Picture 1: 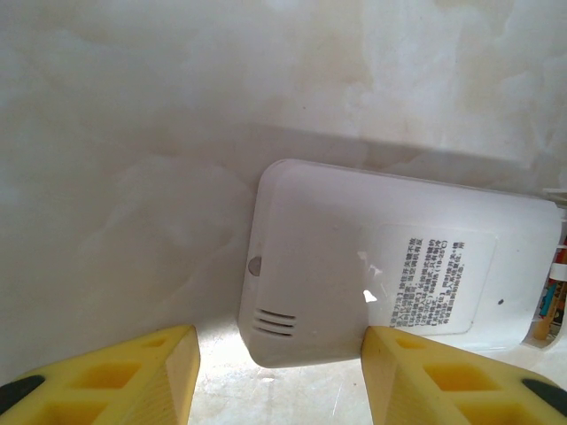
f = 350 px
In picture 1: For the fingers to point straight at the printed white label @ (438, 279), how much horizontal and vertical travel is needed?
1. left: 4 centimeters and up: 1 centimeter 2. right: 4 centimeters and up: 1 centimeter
2
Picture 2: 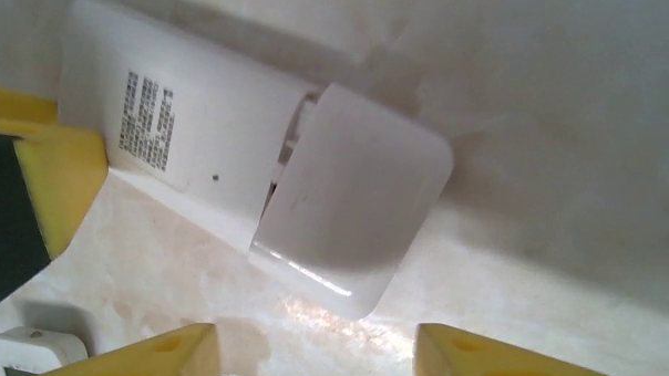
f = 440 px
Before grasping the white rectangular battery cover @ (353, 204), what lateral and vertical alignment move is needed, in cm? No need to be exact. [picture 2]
Right: 1 centimeter and up: 2 centimeters
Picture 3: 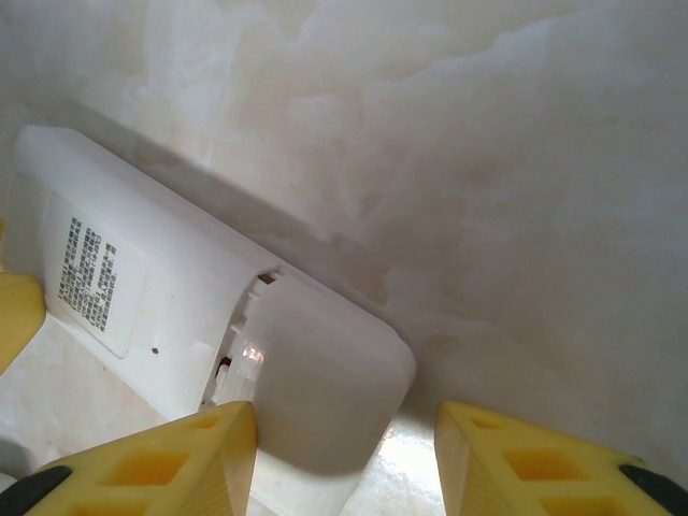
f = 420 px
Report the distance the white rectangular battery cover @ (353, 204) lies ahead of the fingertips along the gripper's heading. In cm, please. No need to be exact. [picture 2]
3 centimeters
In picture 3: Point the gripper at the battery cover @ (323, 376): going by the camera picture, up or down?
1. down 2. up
2
